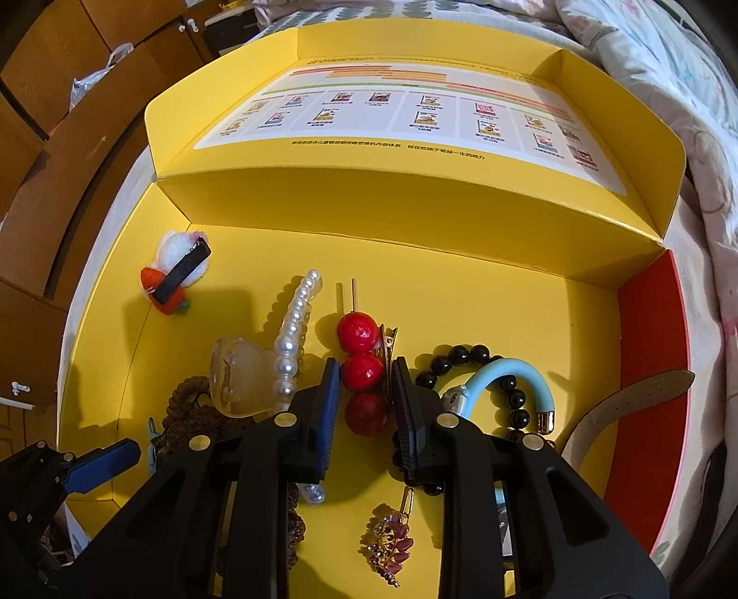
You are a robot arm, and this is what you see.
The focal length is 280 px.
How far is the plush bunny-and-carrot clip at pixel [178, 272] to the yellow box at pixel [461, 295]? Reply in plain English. Measured point to point, the plush bunny-and-carrot clip at pixel [178, 272] and the yellow box at pixel [461, 295] are 6.4 inches apart.
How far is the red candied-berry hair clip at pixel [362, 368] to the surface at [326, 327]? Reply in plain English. Measured point to point, the red candied-berry hair clip at pixel [362, 368] and the surface at [326, 327] are 1.5 inches apart.
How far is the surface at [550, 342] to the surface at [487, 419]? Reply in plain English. Measured point to point, the surface at [550, 342] and the surface at [487, 419] are 2.1 inches apart.
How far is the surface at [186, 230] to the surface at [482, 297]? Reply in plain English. Measured point to point, the surface at [186, 230] and the surface at [482, 297] are 8.6 inches apart.
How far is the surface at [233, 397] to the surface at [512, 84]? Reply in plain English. Measured point to point, the surface at [233, 397] and the surface at [512, 84] are 12.3 inches apart.
